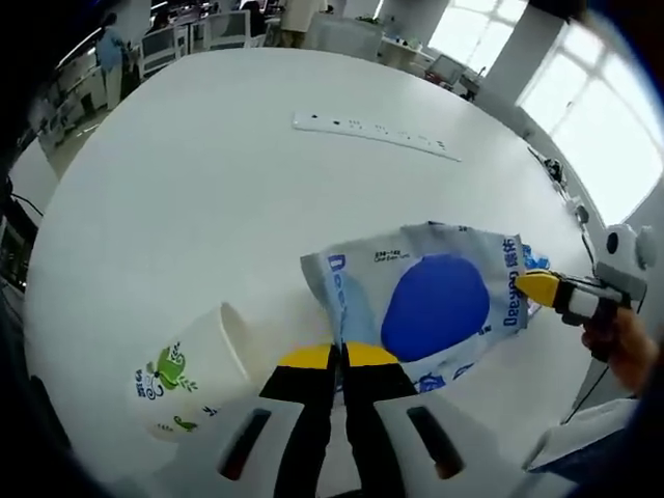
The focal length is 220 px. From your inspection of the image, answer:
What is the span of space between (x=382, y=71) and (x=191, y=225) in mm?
731

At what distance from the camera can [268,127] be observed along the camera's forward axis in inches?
9.50

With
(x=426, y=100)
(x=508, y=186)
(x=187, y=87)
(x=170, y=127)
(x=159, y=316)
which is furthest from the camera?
(x=426, y=100)

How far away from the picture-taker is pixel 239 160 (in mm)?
203

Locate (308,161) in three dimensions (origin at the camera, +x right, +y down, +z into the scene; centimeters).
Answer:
(-3.3, -9.3, 22.4)

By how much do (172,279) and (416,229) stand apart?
185mm

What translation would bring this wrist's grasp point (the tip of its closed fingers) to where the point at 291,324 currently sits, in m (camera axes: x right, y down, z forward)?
(-0.031, 0.004, 0.020)

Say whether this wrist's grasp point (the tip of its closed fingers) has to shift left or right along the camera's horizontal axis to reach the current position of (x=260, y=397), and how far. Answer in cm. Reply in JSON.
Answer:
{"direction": "left", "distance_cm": 2.5}

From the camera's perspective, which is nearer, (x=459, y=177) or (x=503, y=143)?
(x=459, y=177)

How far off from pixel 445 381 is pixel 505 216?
0.999ft

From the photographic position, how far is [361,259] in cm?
12.8

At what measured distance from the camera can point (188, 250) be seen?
147mm

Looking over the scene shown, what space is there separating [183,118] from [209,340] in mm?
324

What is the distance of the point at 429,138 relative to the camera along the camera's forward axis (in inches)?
13.22

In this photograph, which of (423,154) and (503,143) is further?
(503,143)

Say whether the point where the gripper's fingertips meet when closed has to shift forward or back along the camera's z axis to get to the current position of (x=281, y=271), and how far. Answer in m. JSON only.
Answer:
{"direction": "forward", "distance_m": 0.036}

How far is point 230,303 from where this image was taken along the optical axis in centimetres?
13.9

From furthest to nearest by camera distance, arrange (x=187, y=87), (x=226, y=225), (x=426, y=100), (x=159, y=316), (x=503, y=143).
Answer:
(x=503, y=143) → (x=426, y=100) → (x=187, y=87) → (x=226, y=225) → (x=159, y=316)

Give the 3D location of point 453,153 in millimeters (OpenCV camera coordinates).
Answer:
(212, -173, 339)

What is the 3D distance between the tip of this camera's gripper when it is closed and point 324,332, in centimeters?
2.6

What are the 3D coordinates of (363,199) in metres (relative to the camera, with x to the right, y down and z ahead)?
(0.025, -0.047, 0.216)

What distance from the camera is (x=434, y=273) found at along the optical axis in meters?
0.14

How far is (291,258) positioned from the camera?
167mm

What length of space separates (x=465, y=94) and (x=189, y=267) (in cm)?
307.2

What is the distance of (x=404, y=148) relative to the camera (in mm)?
289

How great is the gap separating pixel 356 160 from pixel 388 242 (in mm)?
149

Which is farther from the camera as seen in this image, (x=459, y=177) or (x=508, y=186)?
(x=508, y=186)
